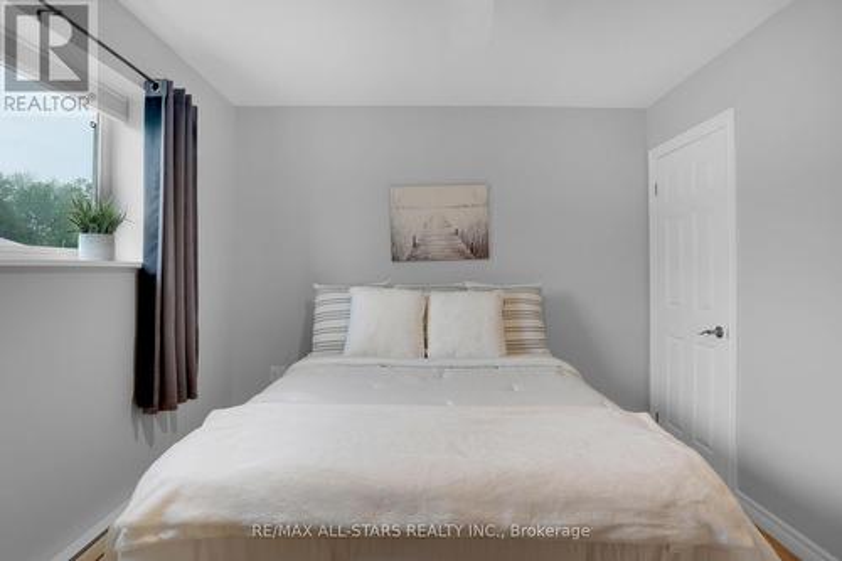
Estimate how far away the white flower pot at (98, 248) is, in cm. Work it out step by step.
Opposite edges: (77, 247), (114, 247)
Actual size ≈ 16.1 cm
Size in the image = 114 − 77 = 37 px
Focal length ≈ 480 px
Depth = focal length × actual size / size in the image = 480 × 16.1 / 37 = 208.9 cm
